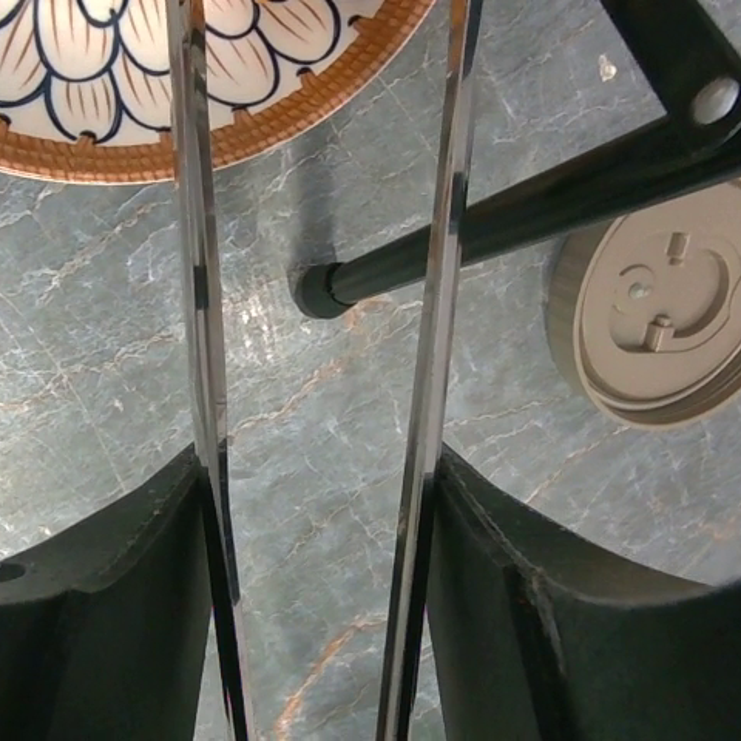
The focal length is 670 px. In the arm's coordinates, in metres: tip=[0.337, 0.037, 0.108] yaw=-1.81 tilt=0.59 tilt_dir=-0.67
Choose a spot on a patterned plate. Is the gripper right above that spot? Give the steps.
Patterned plate: pixel (22, 84)
Going straight down, the gripper lands at: (244, 325)
Offset right in the image ≈ -0.060 m
Offset up in the image ≈ 0.078 m
Image right, in the arm's axes = (cos(yaw), sin(yaw)) = (cos(-1.81), sin(-1.81)) = (-0.237, -0.972)
Image up, in the arm's axes = (-sin(yaw), cos(yaw)) = (0.972, -0.237)
Move = offset right * image right + offset up * image up = -0.060 * (-0.237, -0.972) + 0.078 * (0.972, -0.237) = (0.090, 0.040) m
Target = tip + move = (0.337, 0.037) + (0.090, 0.040) = (0.427, 0.077) m
Length of the move = sqrt(0.090^2 + 0.040^2) = 0.098 m
Lined up (within 0.02 m)? 0.098 >= 0.02, so no
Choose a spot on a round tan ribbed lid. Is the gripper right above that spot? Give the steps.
Round tan ribbed lid: pixel (676, 292)
Going straight down, the gripper lands at: (244, 325)
Offset right in the image ≈ 0.186 m
Offset up in the image ≈ 0.002 m
Image right, in the arm's axes = (cos(yaw), sin(yaw)) = (cos(-1.81), sin(-1.81)) = (-0.237, -0.972)
Image up, in the arm's axes = (-sin(yaw), cos(yaw)) = (0.972, -0.237)
Move = offset right * image right + offset up * image up = 0.186 * (-0.237, -0.972) + 0.002 * (0.972, -0.237) = (-0.042, -0.181) m
Target = tip + move = (0.337, 0.037) + (-0.042, -0.181) = (0.295, -0.144) m
Length of the move = sqrt((-0.042)^2 + (-0.181)^2) = 0.186 m
Lined up (within 0.02 m)? 0.186 >= 0.02, so no
